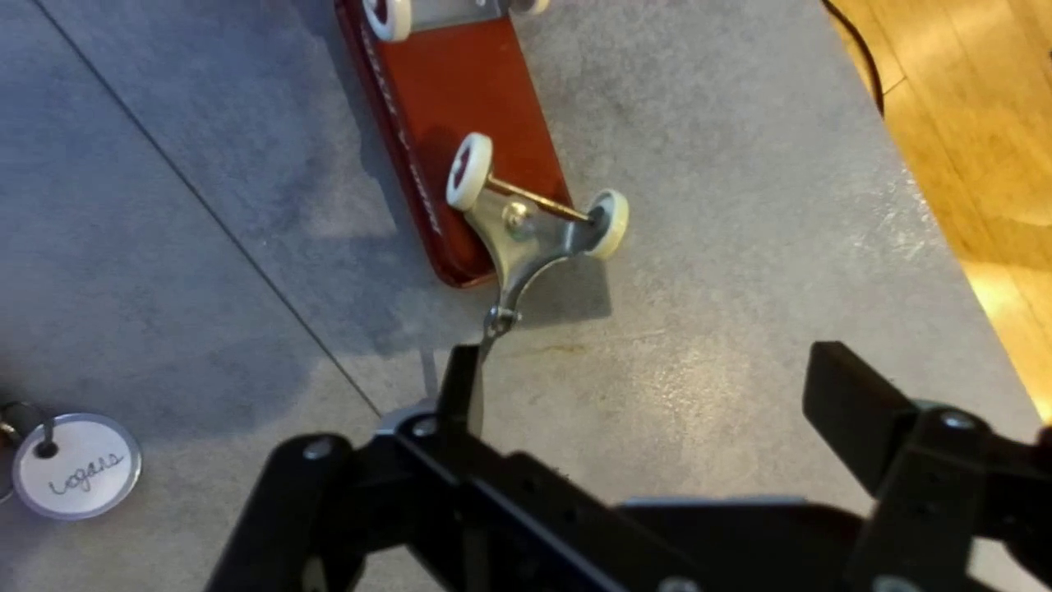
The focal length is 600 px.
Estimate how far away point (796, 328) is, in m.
0.235
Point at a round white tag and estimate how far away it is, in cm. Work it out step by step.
Location: (71, 483)
Edges: (76, 413), (76, 519)
Size in the image = 519 - 413 = 106 px
True size ≈ 3.1 cm
Depth = focal length * true size / size in the image = 600 * 3.1 / 106 = 17.5 cm
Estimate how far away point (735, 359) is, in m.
0.229
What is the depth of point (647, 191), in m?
0.217
